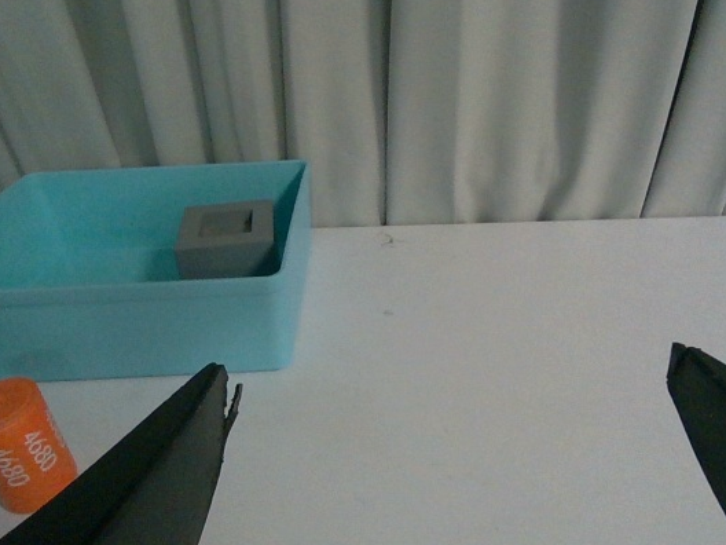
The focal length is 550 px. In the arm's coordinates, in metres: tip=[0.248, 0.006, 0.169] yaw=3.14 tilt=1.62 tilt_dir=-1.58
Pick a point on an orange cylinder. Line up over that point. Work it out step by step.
Orange cylinder: pixel (4, 423)
Going straight down, the gripper lands: below the image
Gap right in the image ≈ -0.242 m
Gap up in the image ≈ 0.162 m
Image right, in the arm's axes = (cos(yaw), sin(yaw)) = (cos(3.14), sin(3.14)) = (-1.000, 0.002)
Image up, in the arm's axes = (-sin(yaw), cos(yaw)) = (-0.002, -1.000)
Move = gap right × image right + gap up × image up = -0.242 × (-1.000, 0.002) + 0.162 × (-0.002, -1.000) = (0.242, -0.162) m
Goal = tip + move = (0.248, 0.006) + (0.242, -0.162) = (0.490, -0.156) m
Length of the move = √(0.242² + (-0.162)²) = 0.291 m
Lined up already (within 0.02 m)? 0.291 ≥ 0.02, so no
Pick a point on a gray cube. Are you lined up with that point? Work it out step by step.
Gray cube: pixel (224, 238)
Going straight down, the gripper lands: below the image
Gap right in the image ≈ -0.159 m
Gap up in the image ≈ 0.369 m
Image right, in the arm's axes = (cos(yaw), sin(yaw)) = (cos(3.14), sin(3.14)) = (-1.000, 0.002)
Image up, in the arm's axes = (-sin(yaw), cos(yaw)) = (-0.002, -1.000)
Move = gap right × image right + gap up × image up = -0.159 × (-1.000, 0.002) + 0.369 × (-0.002, -1.000) = (0.158, -0.369) m
Goal = tip + move = (0.248, 0.006) + (0.158, -0.369) = (0.406, -0.363) m
Length of the move = √(0.158² + (-0.369)²) = 0.401 m
Lined up (within 0.02 m)? 0.401 ≥ 0.02, so no
